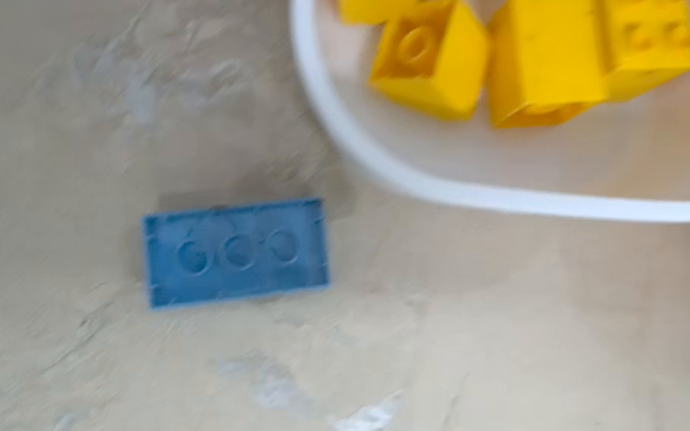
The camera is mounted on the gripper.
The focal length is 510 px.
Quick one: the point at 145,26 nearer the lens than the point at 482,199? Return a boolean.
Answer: false
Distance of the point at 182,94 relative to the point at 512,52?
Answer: 12.5 cm
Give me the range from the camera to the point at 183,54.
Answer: 20.2 cm
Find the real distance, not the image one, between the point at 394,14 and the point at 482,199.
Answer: 9.2 cm
